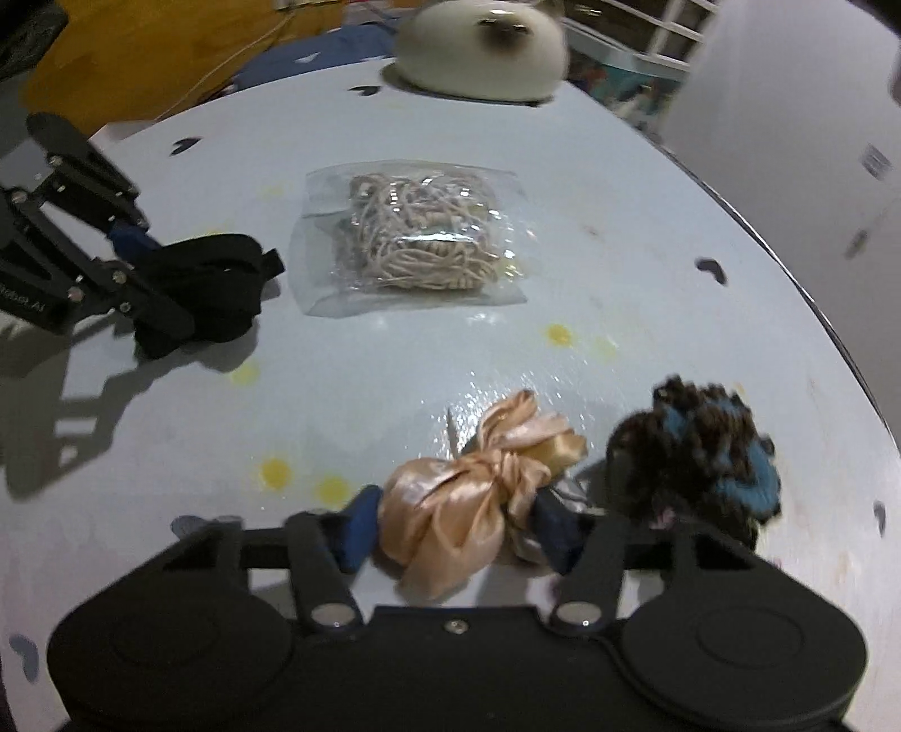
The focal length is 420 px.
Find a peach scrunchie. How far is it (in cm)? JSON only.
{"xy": [442, 512], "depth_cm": 12.4}
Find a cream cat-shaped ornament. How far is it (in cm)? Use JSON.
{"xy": [477, 49], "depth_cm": 29.0}
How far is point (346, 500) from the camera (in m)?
0.170
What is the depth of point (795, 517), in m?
0.192
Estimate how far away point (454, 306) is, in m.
0.222
